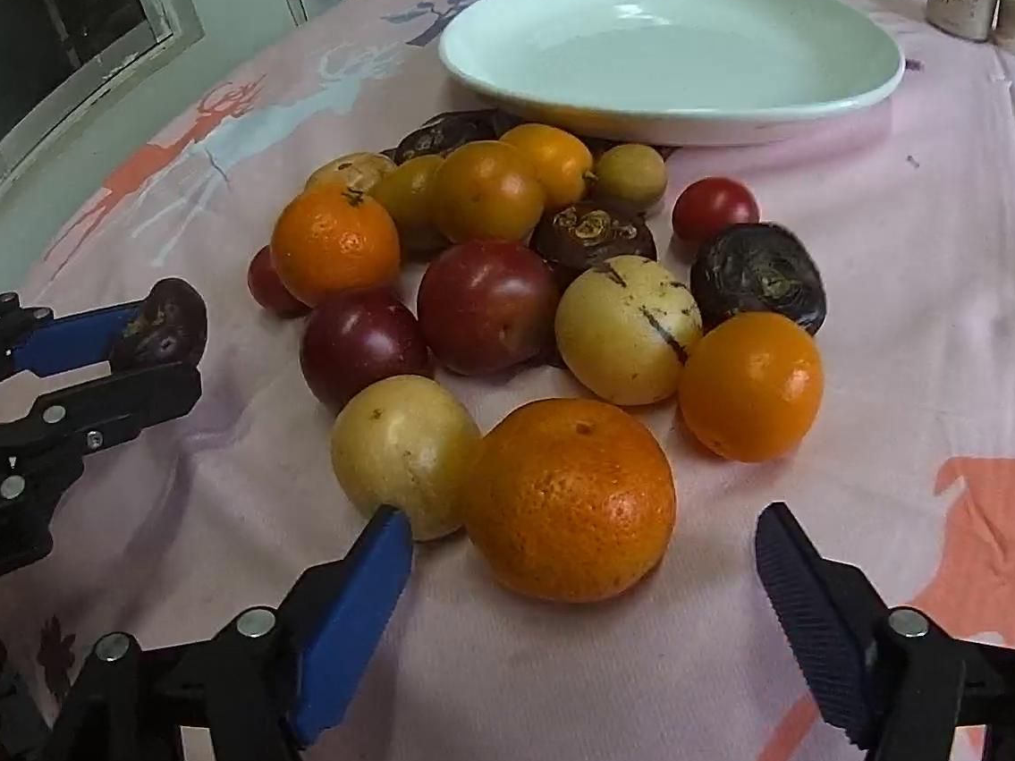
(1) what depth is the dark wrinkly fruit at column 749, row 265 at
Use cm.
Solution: 15.2 cm.
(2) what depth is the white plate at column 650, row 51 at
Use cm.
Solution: 28.4 cm.
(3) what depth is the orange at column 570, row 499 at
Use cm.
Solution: 10.0 cm.
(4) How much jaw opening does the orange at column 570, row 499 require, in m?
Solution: 0.044 m.
